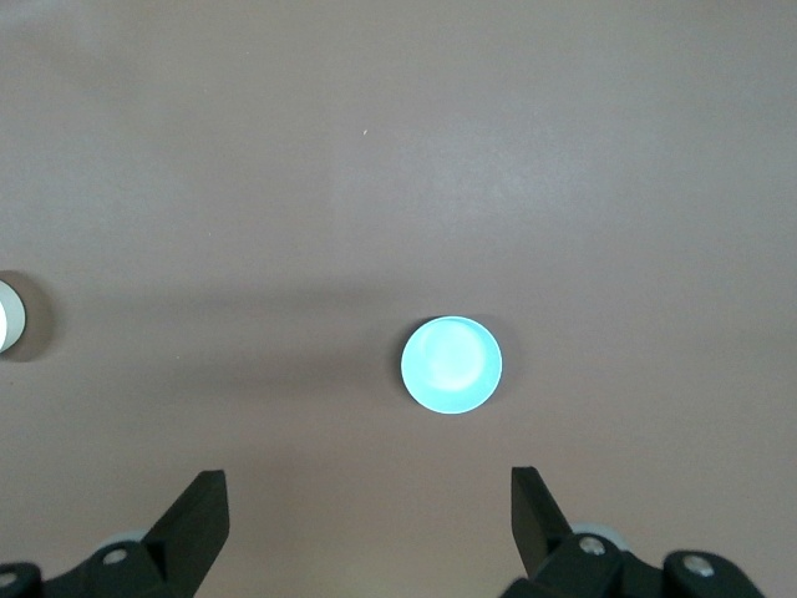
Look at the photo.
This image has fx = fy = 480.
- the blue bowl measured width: 0.122 m.
